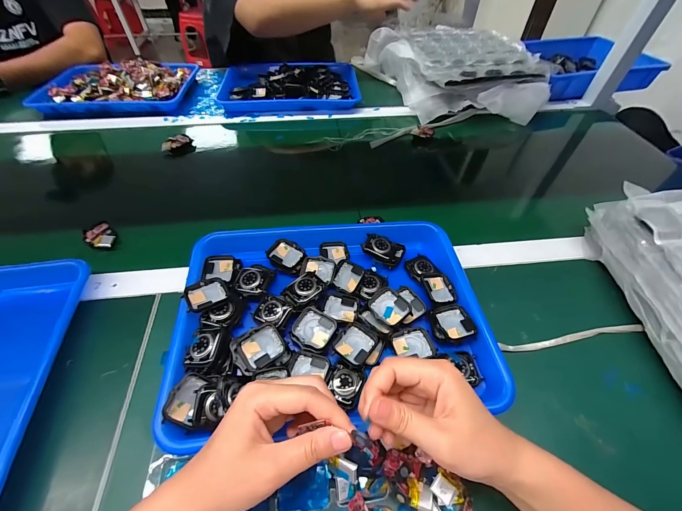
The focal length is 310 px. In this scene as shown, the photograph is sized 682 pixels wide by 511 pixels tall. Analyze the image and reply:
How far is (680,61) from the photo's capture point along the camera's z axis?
0.957m

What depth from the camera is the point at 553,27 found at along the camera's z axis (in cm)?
127.6

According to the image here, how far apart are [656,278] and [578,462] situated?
0.217m

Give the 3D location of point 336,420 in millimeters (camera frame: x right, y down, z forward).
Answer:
(-3, 111, 208)

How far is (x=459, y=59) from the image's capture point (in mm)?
693

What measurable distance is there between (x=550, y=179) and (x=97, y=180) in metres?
1.736

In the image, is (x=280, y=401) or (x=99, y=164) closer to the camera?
(x=280, y=401)

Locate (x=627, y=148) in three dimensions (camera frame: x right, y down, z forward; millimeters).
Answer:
(630, -236, 680)

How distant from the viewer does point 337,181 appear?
123.8 cm

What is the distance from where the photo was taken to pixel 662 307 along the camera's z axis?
0.333 metres

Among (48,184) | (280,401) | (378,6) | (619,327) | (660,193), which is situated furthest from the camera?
(48,184)

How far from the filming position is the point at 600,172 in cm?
73.8

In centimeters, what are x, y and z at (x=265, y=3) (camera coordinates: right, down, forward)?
(-16.0, -53.0, 64.9)

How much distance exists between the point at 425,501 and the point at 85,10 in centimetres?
141.8

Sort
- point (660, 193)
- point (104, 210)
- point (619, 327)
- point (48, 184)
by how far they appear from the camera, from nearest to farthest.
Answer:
point (619, 327)
point (660, 193)
point (48, 184)
point (104, 210)

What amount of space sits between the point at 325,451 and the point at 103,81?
92.2 centimetres

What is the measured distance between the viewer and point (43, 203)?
4.079 feet

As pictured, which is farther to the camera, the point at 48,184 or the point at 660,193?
the point at 48,184

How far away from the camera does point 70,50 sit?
846 millimetres

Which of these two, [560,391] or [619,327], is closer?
[560,391]

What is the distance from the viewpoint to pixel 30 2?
88.6cm

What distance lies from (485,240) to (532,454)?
2.911ft

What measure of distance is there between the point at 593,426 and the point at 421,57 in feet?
2.364
